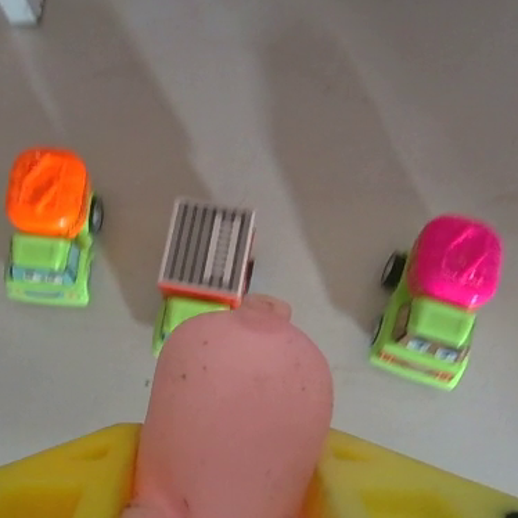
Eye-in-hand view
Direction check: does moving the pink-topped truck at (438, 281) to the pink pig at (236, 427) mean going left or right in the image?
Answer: left
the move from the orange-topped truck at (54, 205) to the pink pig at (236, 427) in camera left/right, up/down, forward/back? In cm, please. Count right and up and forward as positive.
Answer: 5.5, -4.0, -10.1
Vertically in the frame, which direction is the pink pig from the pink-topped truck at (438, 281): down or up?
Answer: down
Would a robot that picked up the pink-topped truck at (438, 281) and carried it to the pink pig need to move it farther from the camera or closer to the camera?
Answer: closer
